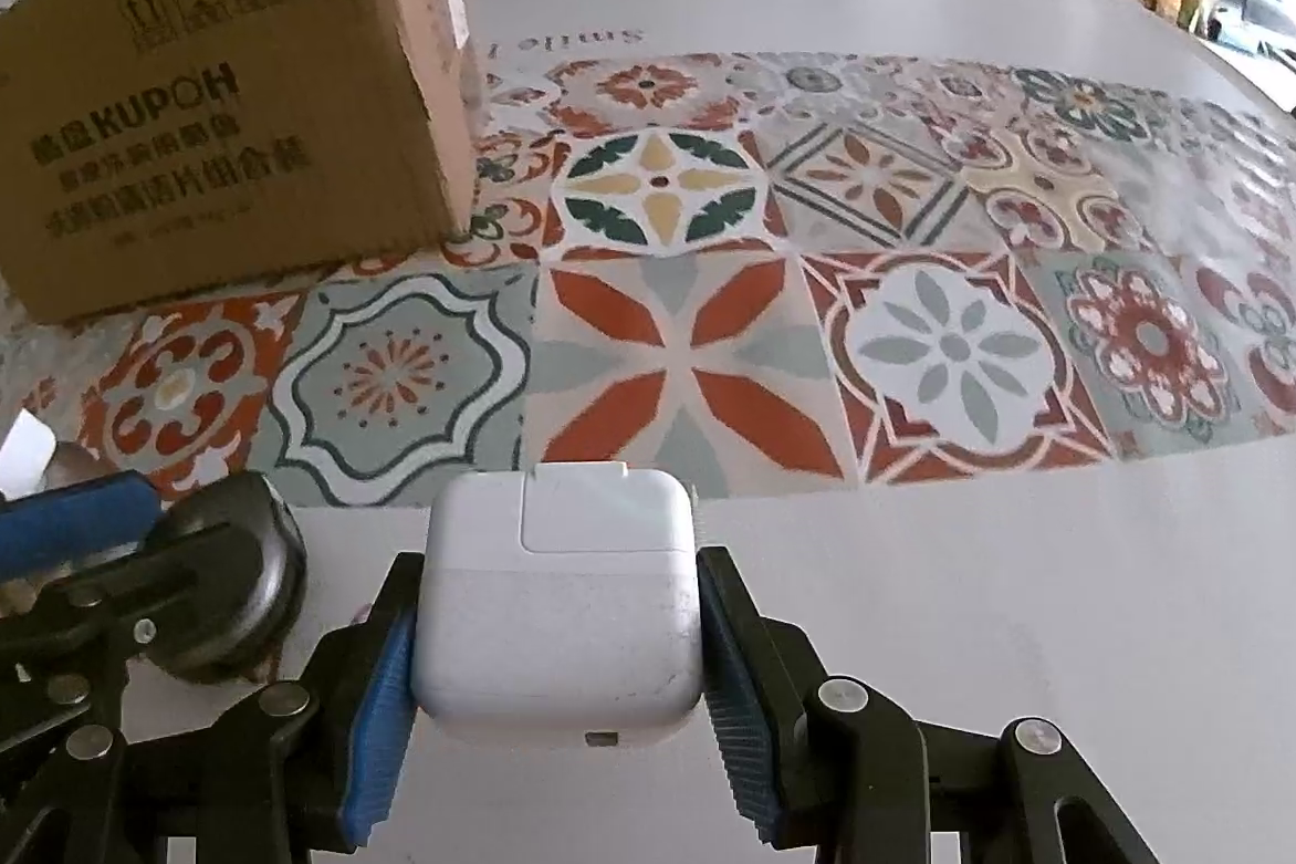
the cardboard box depth:
19.6 centimetres.
the white charger cube width estimate:
4.2 centimetres.
the white charger cube observed depth:
9.8 centimetres.
